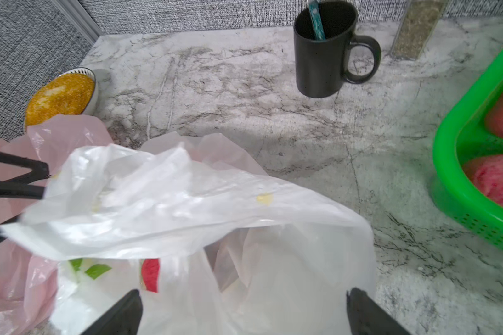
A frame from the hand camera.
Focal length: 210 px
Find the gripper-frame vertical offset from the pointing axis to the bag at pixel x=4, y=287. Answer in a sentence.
The gripper should go 179 millimetres down.

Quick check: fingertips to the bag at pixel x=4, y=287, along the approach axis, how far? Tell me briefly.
147 millimetres more.

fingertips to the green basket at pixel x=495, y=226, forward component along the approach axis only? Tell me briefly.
76 millimetres.

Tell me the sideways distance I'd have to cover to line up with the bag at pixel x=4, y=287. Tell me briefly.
About 354 millimetres left.

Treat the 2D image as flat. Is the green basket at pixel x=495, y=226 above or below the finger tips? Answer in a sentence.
In the 2D image, the green basket at pixel x=495, y=226 is above the finger tips.

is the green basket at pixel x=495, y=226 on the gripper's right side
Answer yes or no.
Yes.

